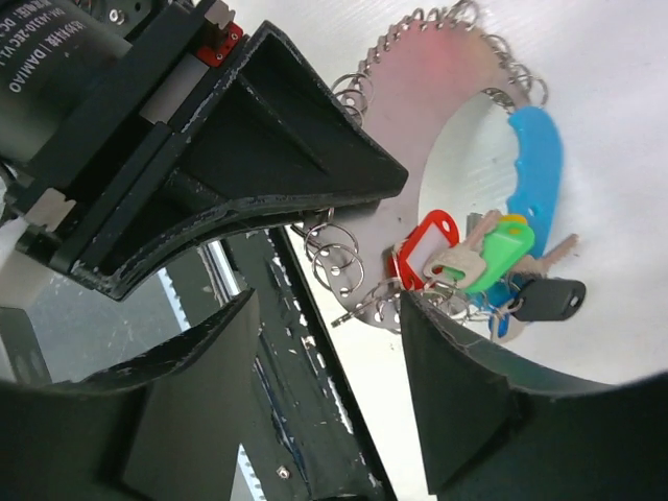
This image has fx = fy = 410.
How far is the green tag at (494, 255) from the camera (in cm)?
16.4
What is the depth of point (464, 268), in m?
0.163
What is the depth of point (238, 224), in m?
0.159
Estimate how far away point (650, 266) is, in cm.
21.5
